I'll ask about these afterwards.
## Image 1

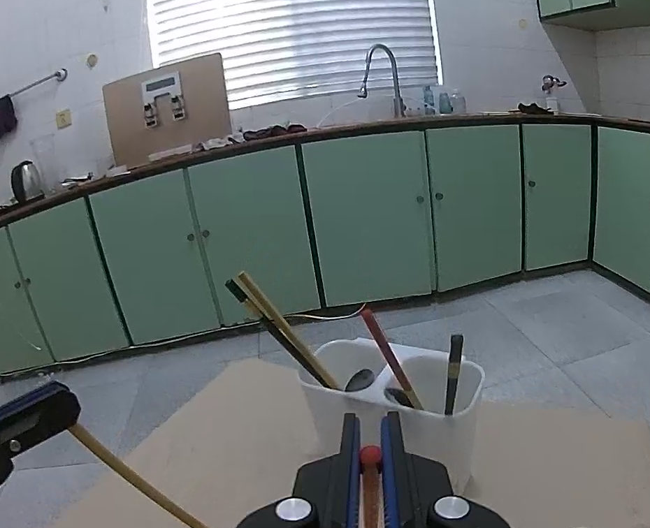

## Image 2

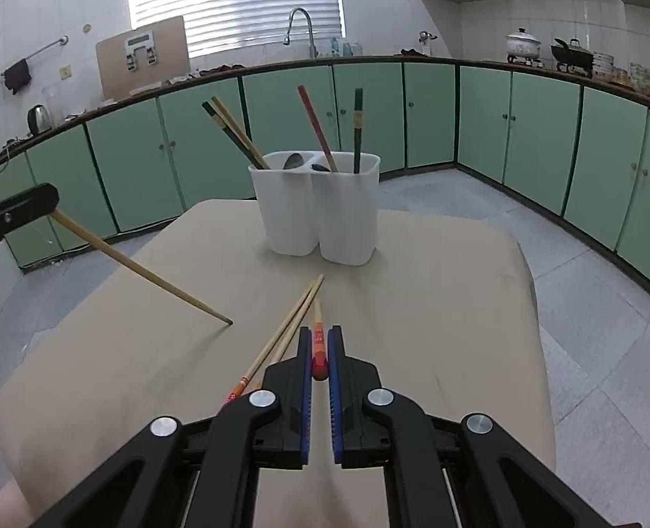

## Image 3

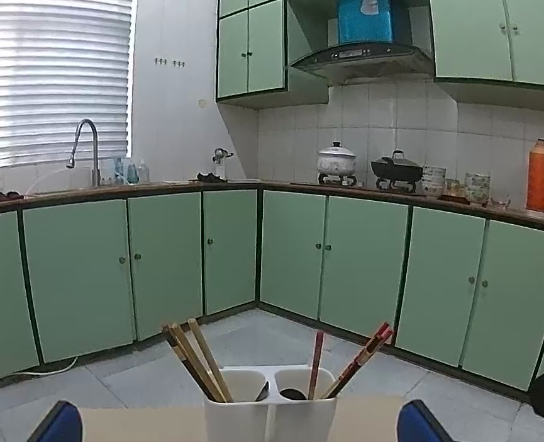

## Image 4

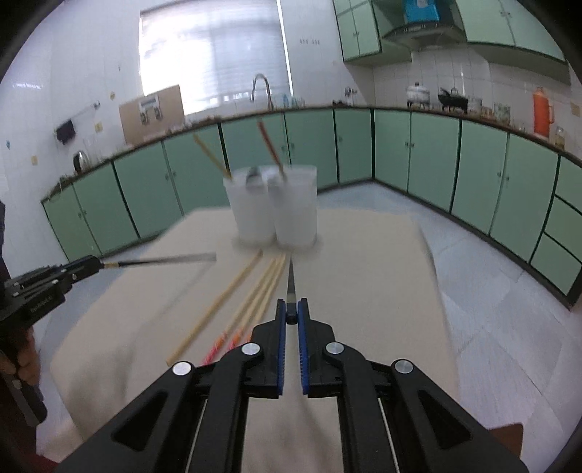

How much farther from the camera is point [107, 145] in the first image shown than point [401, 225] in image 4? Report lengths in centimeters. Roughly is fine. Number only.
154
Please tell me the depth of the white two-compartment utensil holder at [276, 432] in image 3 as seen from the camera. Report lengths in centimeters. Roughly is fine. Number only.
39
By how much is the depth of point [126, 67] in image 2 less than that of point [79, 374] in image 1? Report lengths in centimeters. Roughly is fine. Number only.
40
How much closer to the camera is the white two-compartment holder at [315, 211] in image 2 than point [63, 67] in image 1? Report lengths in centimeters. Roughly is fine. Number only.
141
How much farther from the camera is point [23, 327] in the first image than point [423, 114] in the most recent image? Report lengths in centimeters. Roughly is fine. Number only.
43
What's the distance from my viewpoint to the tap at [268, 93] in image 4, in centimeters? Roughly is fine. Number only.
173
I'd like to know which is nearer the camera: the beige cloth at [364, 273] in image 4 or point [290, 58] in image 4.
beige cloth at [364, 273] in image 4
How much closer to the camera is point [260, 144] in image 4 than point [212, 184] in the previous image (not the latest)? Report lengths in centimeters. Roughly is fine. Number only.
53
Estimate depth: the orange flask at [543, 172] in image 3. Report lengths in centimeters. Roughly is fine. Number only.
137
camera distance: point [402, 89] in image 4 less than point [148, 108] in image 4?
no
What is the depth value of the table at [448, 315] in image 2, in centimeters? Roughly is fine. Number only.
31
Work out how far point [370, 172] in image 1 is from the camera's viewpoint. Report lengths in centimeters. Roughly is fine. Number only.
163
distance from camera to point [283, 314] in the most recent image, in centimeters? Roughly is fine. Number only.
11
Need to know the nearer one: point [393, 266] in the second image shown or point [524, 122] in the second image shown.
point [393, 266] in the second image shown
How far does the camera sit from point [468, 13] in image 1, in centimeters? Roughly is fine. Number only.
197
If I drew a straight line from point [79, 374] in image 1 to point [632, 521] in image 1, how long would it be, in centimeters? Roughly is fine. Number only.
203
